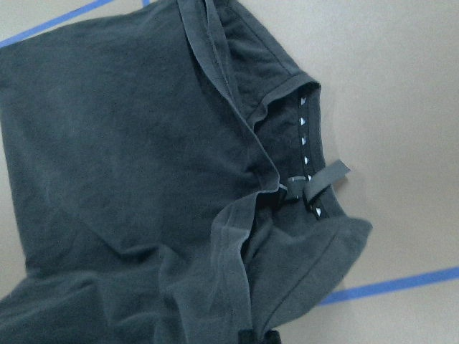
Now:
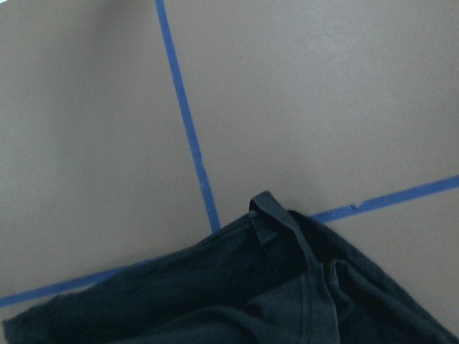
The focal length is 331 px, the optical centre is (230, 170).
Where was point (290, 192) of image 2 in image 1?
out of view
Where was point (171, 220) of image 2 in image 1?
out of view
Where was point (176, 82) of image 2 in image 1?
out of view
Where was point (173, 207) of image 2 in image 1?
out of view
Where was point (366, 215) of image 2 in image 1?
out of view
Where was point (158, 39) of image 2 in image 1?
out of view
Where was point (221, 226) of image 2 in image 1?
out of view
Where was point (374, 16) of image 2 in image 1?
out of view
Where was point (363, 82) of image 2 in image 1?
out of view
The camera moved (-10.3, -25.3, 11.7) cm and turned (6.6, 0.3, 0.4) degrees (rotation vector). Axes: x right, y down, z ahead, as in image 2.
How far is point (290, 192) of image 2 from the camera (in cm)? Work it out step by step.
Match in image 1: out of view, so can't triangulate
Depth ≈ 31.1 cm
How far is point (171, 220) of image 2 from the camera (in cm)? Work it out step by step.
Match in image 1: out of view, so can't triangulate
Depth ≈ 33.1 cm
